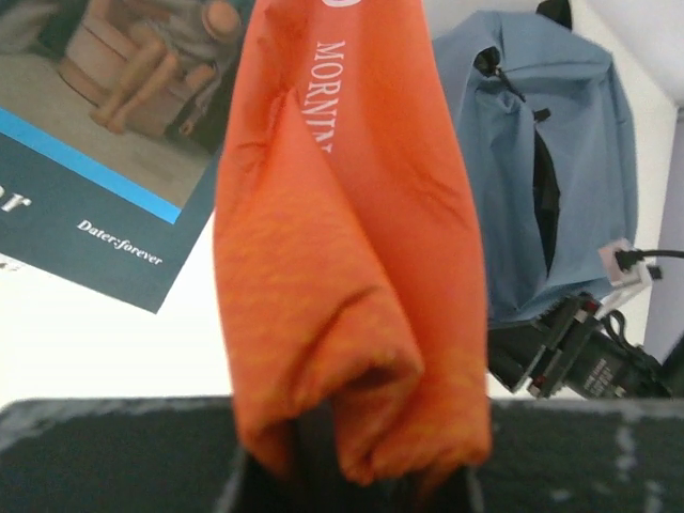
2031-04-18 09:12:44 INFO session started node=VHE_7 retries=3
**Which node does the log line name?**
The log line names node VHE_7.

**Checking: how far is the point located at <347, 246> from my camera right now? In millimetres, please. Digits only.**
69

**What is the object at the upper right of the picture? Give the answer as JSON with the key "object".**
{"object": "blue-grey bag"}

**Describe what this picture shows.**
An orange fabric-like item with white lettering is held up by a dark gripper above a white surface, with a printed cover on the left and a blue-grey bag and a black device on the right.

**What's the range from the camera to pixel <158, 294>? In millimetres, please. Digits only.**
289

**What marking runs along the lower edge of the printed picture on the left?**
A bright blue stripe runs along its lower edge.

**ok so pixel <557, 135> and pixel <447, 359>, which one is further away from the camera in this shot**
pixel <557, 135>

